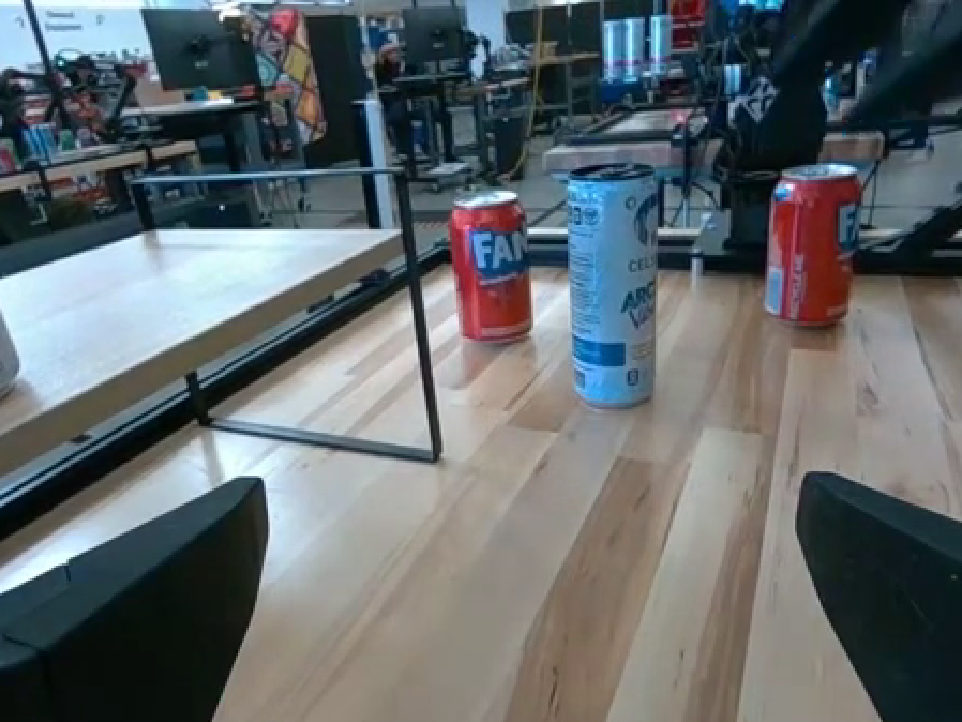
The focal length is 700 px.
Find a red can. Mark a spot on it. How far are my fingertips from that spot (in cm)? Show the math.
Where the fingertips would meet: at (533, 512), depth ≈ 11.0 cm
Red can: at (815, 211), depth ≈ 53.4 cm
Ahead = object depth - fingertip depth = 53.4 - 11.0 = 42.4 cm
Right of the fingertips ≈ 25.8 cm
Down from the fingertips ≈ -15.9 cm
Straight-line distance = √(ahead² + right² + down²) = √(42.4² + 25.8² + (-15.9)²) = 52.1 cm
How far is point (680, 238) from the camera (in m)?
0.811
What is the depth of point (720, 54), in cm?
66.8
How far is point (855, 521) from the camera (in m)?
0.091
